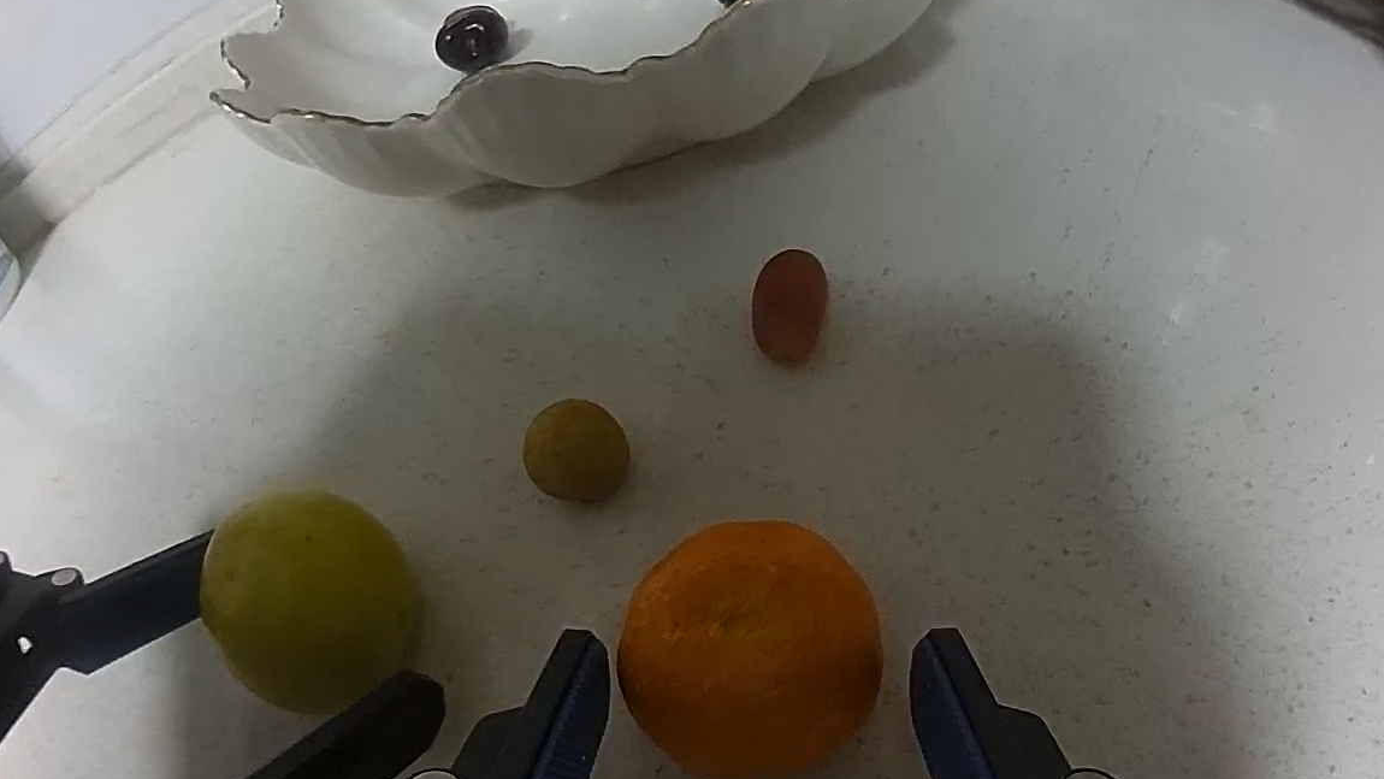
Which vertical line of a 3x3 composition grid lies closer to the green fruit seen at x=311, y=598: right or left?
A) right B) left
B
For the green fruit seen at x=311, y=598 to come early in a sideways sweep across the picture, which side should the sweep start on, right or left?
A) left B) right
A
